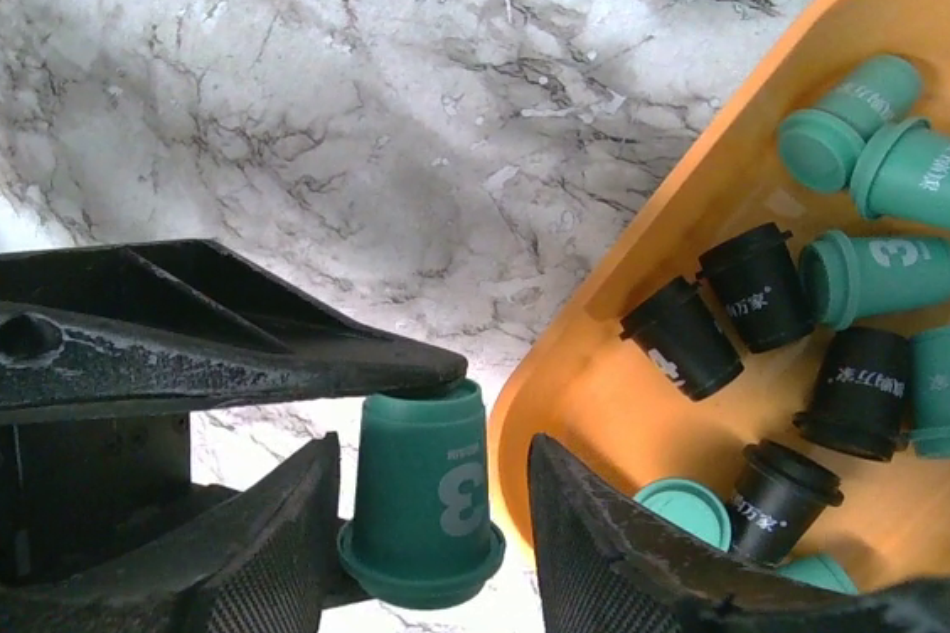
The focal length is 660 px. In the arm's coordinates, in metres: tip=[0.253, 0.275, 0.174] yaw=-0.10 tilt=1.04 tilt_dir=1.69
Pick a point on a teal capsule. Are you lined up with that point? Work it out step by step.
Teal capsule: pixel (425, 489)
Where the gripper would land, going straight down: (418, 455)
Error right in the picture ≈ 0.009 m
Error up in the picture ≈ -0.006 m
Picture right, in the arm's axes = (cos(yaw), sin(yaw)) = (cos(-0.10), sin(-0.10)) = (0.995, -0.100)
Picture up, in the arm's axes = (-sin(yaw), cos(yaw)) = (0.100, 0.995)
Move = error right × picture right + error up × picture up = 0.009 × (0.995, -0.100) + (-0.006) × (0.100, 0.995) = (0.008, -0.007) m
New position = tip + move = (0.253, 0.275) + (0.008, -0.007) = (0.261, 0.268) m
Length of the move = √(0.008² + (-0.007)²) = 0.011 m
Lined up (within 0.02 m)? 0.011 < 0.02, so yes
